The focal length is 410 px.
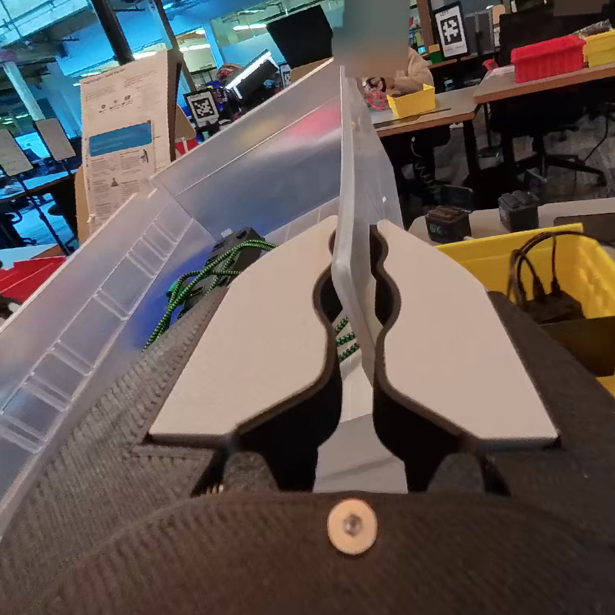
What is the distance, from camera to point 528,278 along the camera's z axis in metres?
0.479

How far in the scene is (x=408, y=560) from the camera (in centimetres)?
5.1

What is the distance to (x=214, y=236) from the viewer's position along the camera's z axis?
388 millimetres

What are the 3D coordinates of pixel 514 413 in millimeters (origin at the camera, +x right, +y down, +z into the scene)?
(34, 17, 67)

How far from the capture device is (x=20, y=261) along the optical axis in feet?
3.876

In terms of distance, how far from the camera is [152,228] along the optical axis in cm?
34.7

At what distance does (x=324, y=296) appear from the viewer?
0.100 meters

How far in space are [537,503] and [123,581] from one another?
0.168 feet

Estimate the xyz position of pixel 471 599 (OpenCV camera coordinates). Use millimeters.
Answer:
(18, 30, 48)

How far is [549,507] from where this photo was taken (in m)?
0.056

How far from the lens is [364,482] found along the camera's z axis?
0.412 metres

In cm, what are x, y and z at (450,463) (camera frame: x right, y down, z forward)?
(2.1, 2.2, 6.2)

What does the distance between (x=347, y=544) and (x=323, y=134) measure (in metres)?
0.309

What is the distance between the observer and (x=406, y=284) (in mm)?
94
